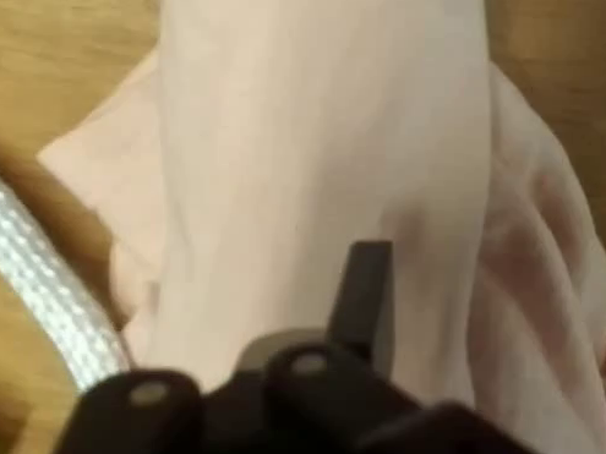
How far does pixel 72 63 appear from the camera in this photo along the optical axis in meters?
0.252

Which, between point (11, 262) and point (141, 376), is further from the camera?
point (11, 262)

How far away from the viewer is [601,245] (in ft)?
0.735

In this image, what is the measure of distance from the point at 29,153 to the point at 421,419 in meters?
0.186

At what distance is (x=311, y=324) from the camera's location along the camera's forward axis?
20.2 cm

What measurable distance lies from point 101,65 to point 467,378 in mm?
130

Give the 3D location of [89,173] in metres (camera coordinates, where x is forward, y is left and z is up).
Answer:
(0.245, 0.054, 0.014)

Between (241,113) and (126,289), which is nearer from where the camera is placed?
(241,113)

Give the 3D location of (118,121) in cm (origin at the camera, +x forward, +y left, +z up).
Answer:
(24.1, 4.6, 2.7)

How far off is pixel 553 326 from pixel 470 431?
116mm

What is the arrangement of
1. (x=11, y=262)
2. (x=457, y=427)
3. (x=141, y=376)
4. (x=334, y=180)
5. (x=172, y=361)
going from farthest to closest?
(x=11, y=262) → (x=172, y=361) → (x=334, y=180) → (x=141, y=376) → (x=457, y=427)

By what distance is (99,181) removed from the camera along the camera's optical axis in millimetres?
244

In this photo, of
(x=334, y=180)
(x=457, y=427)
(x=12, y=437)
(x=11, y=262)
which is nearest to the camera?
(x=457, y=427)

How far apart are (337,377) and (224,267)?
9.7 cm

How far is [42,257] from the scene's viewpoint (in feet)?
0.815

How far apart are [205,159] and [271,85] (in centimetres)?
2.3

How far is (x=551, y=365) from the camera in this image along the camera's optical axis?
204mm

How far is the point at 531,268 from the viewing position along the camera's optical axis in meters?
0.203

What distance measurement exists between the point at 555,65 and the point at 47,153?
0.135 metres

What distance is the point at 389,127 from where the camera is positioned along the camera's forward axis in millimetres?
197

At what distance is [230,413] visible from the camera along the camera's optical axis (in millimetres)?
119

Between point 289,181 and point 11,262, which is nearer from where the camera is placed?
point 289,181

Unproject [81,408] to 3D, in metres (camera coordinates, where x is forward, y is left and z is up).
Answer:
(0.114, 0.025, -0.021)
